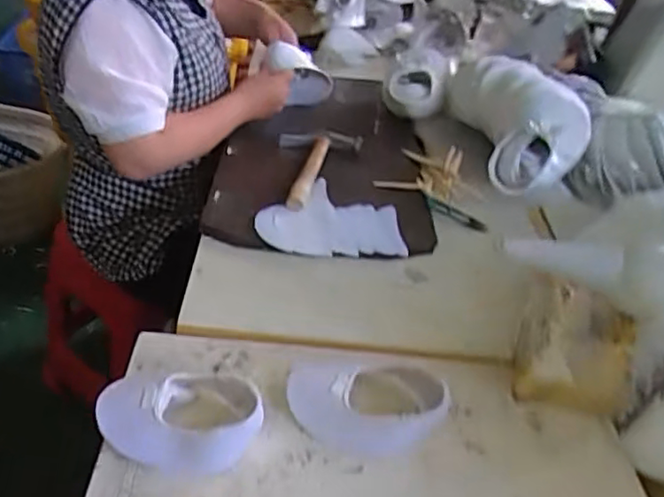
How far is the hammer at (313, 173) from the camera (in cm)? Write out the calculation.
Opposite edges: (279, 141), (363, 141)
Physical size across the view ≈ 13.6 cm
Size in the image = 363 - 279 = 84 px
Focal length ≈ 610 px
Depth = focal length * physical size / size in the image = 610 * 13.6 / 84 = 98.8 cm
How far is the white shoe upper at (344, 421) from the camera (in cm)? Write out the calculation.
Opposite edges: (286, 400), (450, 403)
Physical size across the view ≈ 17.3 cm
Size in the image = sqrt((450 - 286)^2 + (403 - 400)^2) = 164 px
Depth = focal length * physical size / size in the image = 610 * 17.3 / 164 = 64.3 cm
